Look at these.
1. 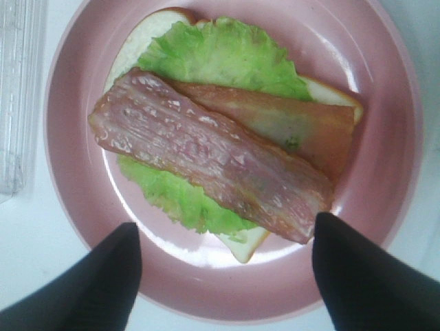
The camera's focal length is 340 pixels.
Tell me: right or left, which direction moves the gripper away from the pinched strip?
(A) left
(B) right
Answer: B
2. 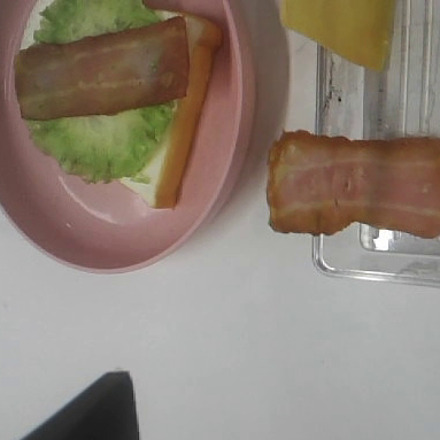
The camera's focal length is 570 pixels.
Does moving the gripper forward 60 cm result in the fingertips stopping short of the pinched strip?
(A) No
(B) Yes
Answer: A
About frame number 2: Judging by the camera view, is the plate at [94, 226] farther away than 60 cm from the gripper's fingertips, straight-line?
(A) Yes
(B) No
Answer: B
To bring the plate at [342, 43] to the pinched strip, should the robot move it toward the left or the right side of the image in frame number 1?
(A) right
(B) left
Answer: B
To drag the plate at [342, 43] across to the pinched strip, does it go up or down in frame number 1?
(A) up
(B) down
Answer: B
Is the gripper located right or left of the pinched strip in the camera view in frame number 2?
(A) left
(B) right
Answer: B
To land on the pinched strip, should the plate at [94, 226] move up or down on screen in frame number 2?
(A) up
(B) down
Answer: A
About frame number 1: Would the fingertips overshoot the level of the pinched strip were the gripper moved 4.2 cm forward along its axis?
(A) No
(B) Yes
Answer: A
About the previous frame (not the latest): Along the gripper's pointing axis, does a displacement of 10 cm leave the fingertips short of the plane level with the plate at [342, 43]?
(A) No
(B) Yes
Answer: A
